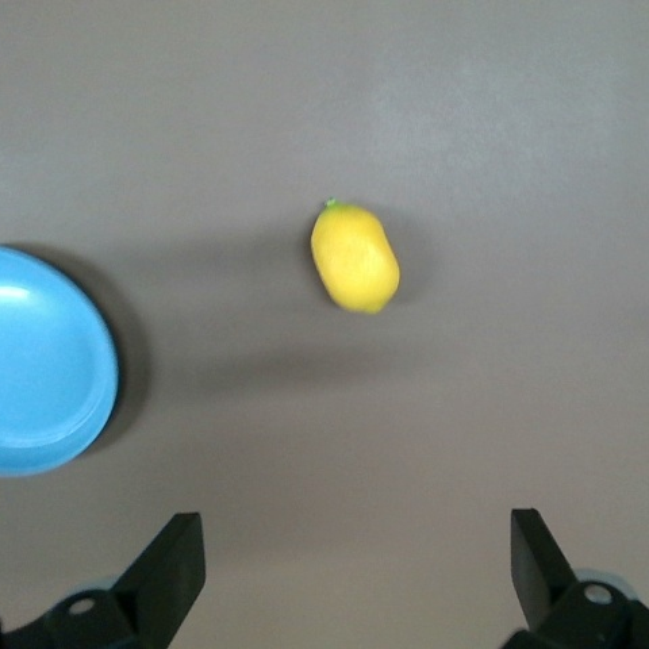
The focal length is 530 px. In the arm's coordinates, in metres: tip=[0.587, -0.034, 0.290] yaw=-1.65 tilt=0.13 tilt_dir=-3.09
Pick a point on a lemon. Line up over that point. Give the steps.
Lemon: pixel (352, 250)
Spot straight below the gripper: (370, 313)
Error right in the image ≈ -0.012 m
Error up in the image ≈ 0.058 m
Image right, in the arm's axes = (cos(yaw), sin(yaw)) = (cos(-1.65), sin(-1.65)) = (-0.079, -0.997)
Image up, in the arm's axes = (-sin(yaw), cos(yaw)) = (0.997, -0.079)
Move = error right × image right + error up × image up = -0.012 × (-0.079, -0.997) + 0.058 × (0.997, -0.079) = (0.059, 0.007) m
Target = tip + move = (0.587, -0.034) + (0.059, 0.007) = (0.646, -0.027) m
Length of the move = √(0.059² + 0.007²) = 0.059 m
Lined up before moving (within 0.02 m)? 0.059 ≥ 0.02, so no
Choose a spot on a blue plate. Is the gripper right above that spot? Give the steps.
Blue plate: pixel (35, 352)
Spot straight below the gripper: (370, 313)
Error right in the image ≈ -0.288 m
Error up in the image ≈ -0.027 m
Image right, in the arm's axes = (cos(yaw), sin(yaw)) = (cos(-1.65), sin(-1.65)) = (-0.079, -0.997)
Image up, in the arm's axes = (-sin(yaw), cos(yaw)) = (0.997, -0.079)
Move = error right × image right + error up × image up = -0.288 × (-0.079, -0.997) + (-0.027) × (0.997, -0.079) = (-0.004, 0.289) m
Target = tip + move = (0.587, -0.034) + (-0.004, 0.289) = (0.583, 0.255) m
Length of the move = √((-0.004)² + 0.289²) = 0.289 m
Lined up (within 0.02 m)? 0.289 ≥ 0.02, so no
